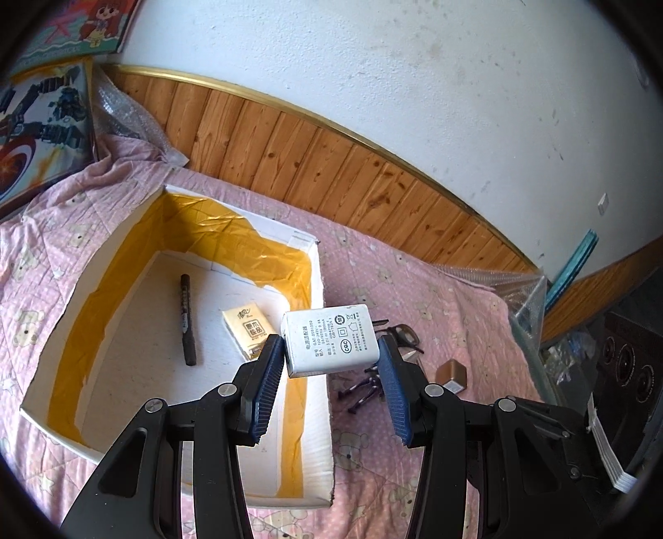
Operator: How wide is the white power adapter, so I know how far to open the claw (cm)? Answer in a sentence.
Robot: The width across the white power adapter works out to 4.1 centimetres.
Operator: Of the white power adapter and the black marker, which one is farther from the camera? Answer in a sentence.
Robot: Between the white power adapter and the black marker, the one that lies farther from the camera is the black marker.
Operator: The open cardboard box is how far from the camera (cm)? Answer in a sentence.
Robot: Seen from the camera, the open cardboard box lies at a depth of 27.0 centimetres.
Operator: For this image, determine the depth of the yellow tissue pack. Report lengths in cm. Answer in a sentence.
Robot: The camera's distance to the yellow tissue pack comes out to 29.8 centimetres.
